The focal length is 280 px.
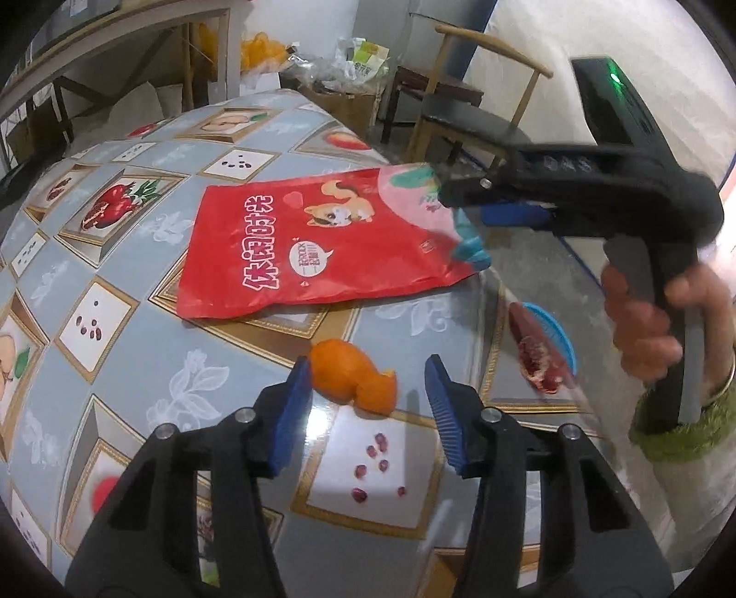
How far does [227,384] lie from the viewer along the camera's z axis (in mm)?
128

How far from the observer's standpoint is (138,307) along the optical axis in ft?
0.457

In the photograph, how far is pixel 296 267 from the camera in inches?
6.94

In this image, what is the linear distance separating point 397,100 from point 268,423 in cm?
143.4

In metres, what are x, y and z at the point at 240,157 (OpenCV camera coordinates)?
(-0.138, -0.144, 0.254)

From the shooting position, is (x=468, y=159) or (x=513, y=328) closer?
(x=513, y=328)

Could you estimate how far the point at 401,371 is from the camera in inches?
5.94

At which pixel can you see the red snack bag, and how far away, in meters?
[322,244], 0.193 meters

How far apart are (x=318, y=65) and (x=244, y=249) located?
1.433m

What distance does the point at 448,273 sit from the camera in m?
0.184

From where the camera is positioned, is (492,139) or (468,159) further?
(468,159)

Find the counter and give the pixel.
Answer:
[138,322]

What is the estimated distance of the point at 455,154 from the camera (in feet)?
4.293

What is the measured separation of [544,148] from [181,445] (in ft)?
0.590

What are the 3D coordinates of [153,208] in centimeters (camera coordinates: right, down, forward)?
(-19.7, -7.7, 19.3)

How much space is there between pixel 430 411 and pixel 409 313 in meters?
0.061

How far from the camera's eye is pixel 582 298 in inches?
37.75

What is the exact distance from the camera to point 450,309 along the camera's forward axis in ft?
0.583
